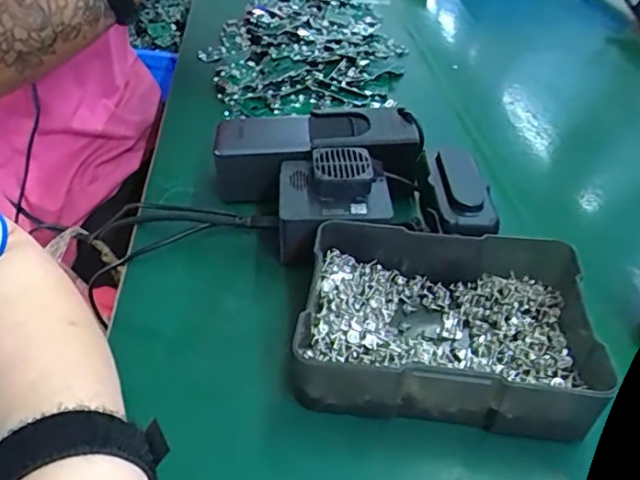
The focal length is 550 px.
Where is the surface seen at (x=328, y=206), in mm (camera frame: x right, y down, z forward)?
(6, -23, 377)

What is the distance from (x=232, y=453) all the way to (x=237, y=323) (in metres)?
0.08

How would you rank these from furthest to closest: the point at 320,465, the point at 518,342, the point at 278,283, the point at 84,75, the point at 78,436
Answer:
the point at 84,75 → the point at 278,283 → the point at 518,342 → the point at 320,465 → the point at 78,436

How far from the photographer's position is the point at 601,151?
1.03 metres

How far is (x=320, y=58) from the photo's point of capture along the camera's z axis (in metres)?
0.61

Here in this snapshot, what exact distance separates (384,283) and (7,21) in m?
0.36

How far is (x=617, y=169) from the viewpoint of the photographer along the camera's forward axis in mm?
996

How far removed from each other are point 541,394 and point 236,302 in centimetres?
19.3

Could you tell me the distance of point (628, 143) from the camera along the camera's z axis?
0.97m

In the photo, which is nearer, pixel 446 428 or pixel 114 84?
pixel 446 428

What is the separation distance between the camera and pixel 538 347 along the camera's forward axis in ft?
1.07

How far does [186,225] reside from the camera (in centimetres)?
41.1

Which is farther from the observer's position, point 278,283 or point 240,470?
point 278,283

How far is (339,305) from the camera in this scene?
1.105 ft

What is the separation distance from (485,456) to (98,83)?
0.58 m

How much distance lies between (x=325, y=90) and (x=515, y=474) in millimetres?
403

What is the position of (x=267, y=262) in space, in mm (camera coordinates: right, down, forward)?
(-38, 16, 397)

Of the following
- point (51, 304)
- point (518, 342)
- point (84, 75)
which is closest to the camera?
point (51, 304)

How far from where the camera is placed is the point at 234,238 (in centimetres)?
40.7

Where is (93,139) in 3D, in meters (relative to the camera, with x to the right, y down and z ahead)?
(-0.264, -0.117, 0.640)

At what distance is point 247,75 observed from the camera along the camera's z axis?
2.013 feet

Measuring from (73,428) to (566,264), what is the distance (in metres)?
0.29

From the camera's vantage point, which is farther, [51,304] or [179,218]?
[179,218]
